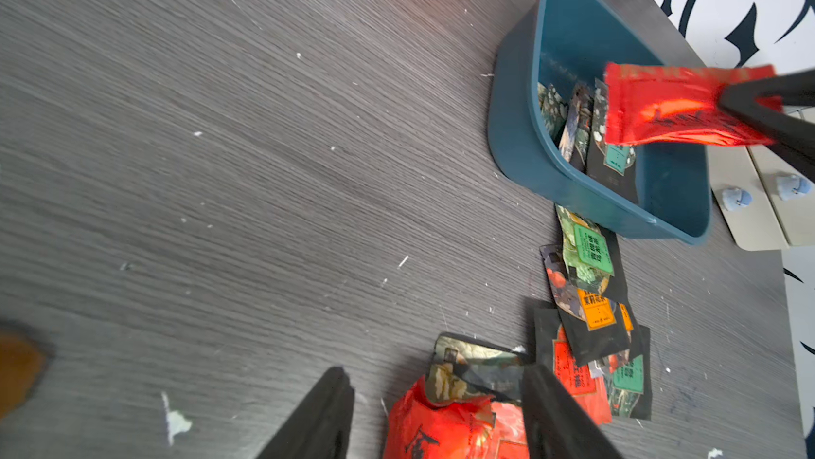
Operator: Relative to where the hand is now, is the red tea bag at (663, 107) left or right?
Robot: The answer is right.
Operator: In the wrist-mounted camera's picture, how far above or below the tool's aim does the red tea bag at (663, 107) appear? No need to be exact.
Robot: Should be 45 millimeters up.
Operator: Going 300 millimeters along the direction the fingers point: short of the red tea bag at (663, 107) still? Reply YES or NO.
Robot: NO
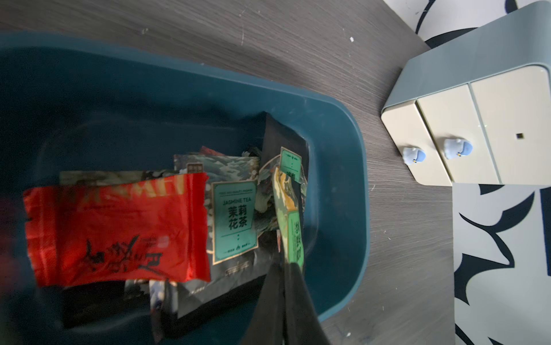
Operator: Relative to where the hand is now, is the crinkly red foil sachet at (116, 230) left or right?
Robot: The answer is left.
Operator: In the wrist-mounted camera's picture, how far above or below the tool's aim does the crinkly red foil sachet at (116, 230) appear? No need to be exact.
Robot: Should be 12 millimeters up.
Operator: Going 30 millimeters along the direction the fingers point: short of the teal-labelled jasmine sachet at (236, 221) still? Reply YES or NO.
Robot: YES
